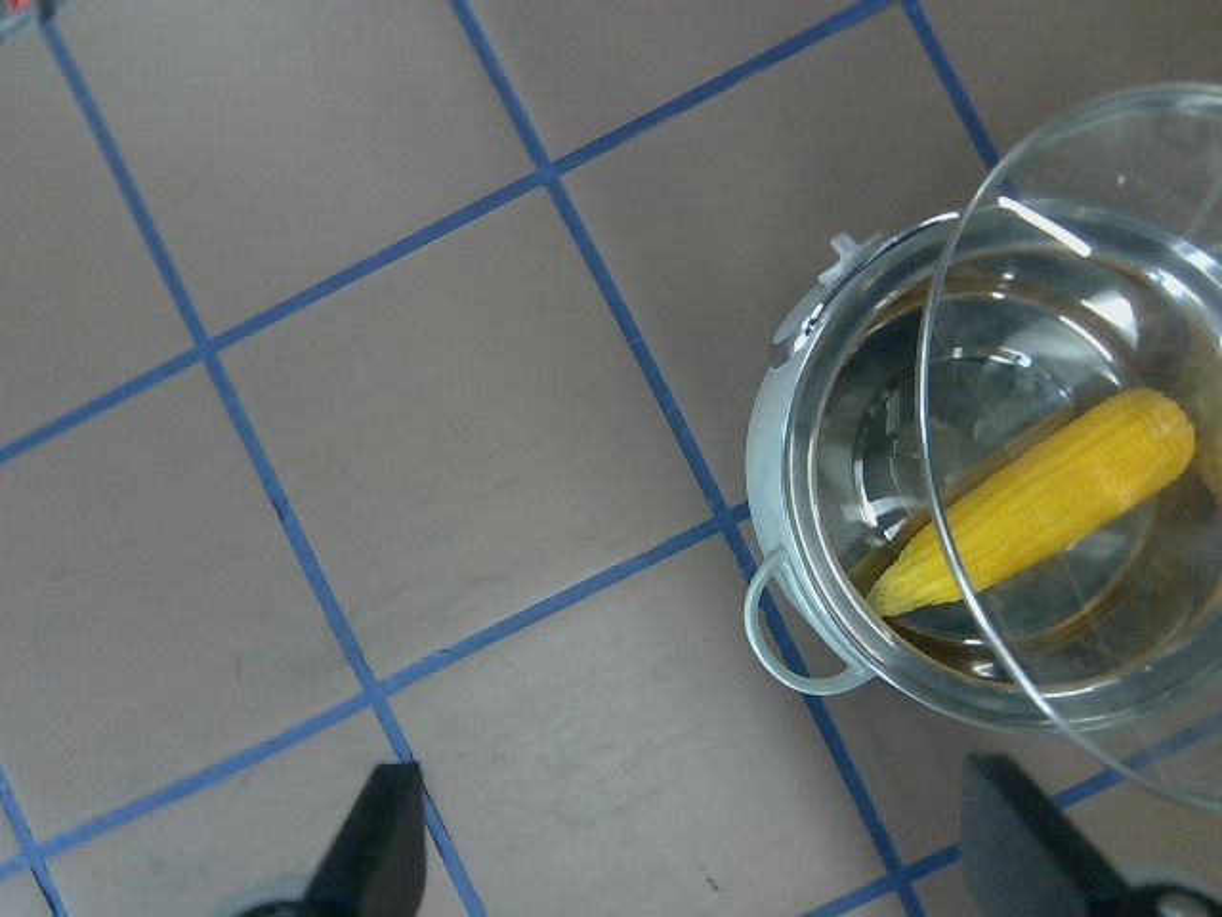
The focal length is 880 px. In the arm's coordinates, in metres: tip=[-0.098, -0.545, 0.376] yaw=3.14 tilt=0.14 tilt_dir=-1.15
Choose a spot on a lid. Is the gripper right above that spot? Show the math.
Lid: at (1072, 325)
Spot straight below the gripper: (674, 570)
Offset right in the image: about 0.209 m
Offset up in the image: about 0.133 m
Image right, in the arm's axes = (cos(yaw), sin(yaw)) = (cos(3.14), sin(3.14)) = (-1.000, 0.002)
Image up, in the arm's axes = (-sin(yaw), cos(yaw)) = (-0.002, -1.000)
Move = offset right * image right + offset up * image up = 0.209 * (-1.000, 0.002) + 0.133 * (-0.002, -1.000) = (-0.209, -0.133) m
Goal = tip + move = (-0.098, -0.545) + (-0.209, -0.133) = (-0.307, -0.678) m
Length of the move = sqrt((-0.209)^2 + (-0.133)^2) = 0.248 m
Lined up (within 0.02 m)? 0.248 >= 0.02, so no
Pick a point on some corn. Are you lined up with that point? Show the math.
Corn: at (1110, 459)
Spot straight below the gripper: (674, 570)
Offset right in the image: about 0.215 m
Offset up in the image: about 0.063 m
Image right, in the arm's axes = (cos(yaw), sin(yaw)) = (cos(3.14), sin(3.14)) = (-1.000, 0.002)
Image up, in the arm's axes = (-sin(yaw), cos(yaw)) = (-0.002, -1.000)
Move = offset right * image right + offset up * image up = 0.215 * (-1.000, 0.002) + 0.063 * (-0.002, -1.000) = (-0.215, -0.063) m
Goal = tip + move = (-0.098, -0.545) + (-0.215, -0.063) = (-0.313, -0.608) m
Length of the move = sqrt((-0.215)^2 + (-0.063)^2) = 0.224 m
Lined up (within 0.02 m)? 0.224 >= 0.02, so no
